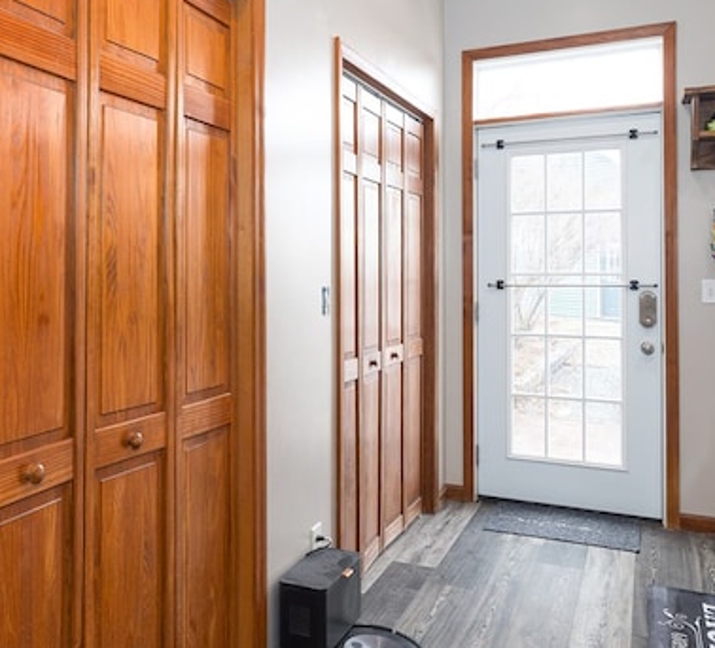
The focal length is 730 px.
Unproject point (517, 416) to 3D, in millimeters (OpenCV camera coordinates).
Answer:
(868, 501, 4086)

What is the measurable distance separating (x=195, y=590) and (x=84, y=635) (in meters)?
0.43

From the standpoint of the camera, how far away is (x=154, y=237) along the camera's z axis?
1734mm

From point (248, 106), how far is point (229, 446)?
38.7 inches

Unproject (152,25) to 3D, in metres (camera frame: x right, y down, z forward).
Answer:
(-0.50, -0.73, 1.70)

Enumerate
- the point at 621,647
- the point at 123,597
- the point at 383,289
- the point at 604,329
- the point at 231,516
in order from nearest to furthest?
the point at 123,597
the point at 231,516
the point at 621,647
the point at 383,289
the point at 604,329

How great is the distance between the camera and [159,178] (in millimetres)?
1745

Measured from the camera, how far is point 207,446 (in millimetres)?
1991

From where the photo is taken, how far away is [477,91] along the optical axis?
4096 mm

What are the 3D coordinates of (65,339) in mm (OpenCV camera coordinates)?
(-610, 31, 1481)

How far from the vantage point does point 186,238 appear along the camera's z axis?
1.85 meters

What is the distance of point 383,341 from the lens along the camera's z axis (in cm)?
329

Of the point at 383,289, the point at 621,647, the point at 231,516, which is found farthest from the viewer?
the point at 383,289

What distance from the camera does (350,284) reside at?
2.94 metres

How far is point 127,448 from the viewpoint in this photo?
1.68 metres

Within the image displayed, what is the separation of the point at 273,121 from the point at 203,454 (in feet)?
3.30

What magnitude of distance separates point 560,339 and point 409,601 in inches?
67.1

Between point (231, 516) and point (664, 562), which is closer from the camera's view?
point (231, 516)

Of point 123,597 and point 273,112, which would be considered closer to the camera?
point 123,597

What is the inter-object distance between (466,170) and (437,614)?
7.54ft

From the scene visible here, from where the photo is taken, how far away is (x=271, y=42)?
2154 millimetres

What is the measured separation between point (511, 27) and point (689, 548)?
2.76m

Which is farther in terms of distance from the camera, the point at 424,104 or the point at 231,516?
the point at 424,104
